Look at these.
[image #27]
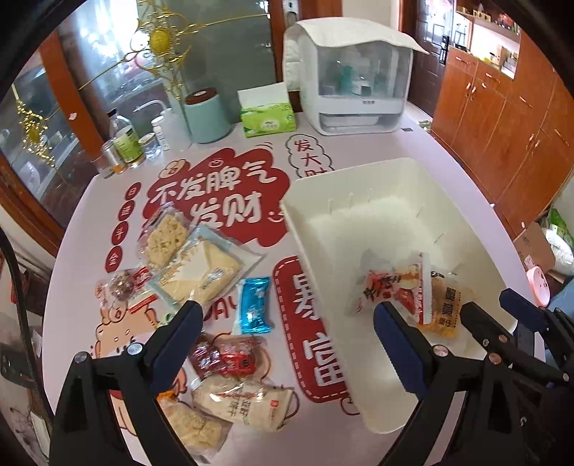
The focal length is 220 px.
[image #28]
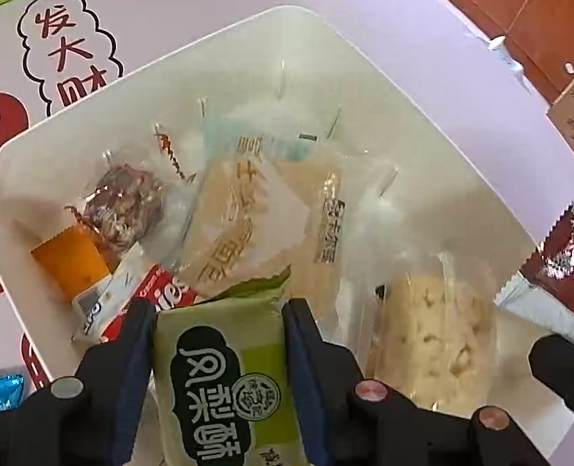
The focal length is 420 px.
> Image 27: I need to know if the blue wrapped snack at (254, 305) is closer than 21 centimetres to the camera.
no
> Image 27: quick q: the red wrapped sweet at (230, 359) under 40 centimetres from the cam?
yes
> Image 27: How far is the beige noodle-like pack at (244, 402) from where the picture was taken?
Close to 21 centimetres.
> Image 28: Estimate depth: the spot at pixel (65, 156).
22 centimetres, roughly.
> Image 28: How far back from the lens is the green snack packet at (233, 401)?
Close to 10 centimetres.
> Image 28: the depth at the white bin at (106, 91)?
20 centimetres from the camera.
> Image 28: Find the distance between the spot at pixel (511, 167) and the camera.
It's about 34 centimetres away.
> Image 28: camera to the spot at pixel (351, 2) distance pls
Roughly 39 centimetres.
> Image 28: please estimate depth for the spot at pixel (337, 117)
Roughly 29 centimetres.
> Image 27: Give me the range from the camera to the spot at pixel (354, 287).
Estimated at 28 centimetres.
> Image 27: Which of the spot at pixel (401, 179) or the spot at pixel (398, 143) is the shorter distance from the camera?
Looks like the spot at pixel (401, 179).
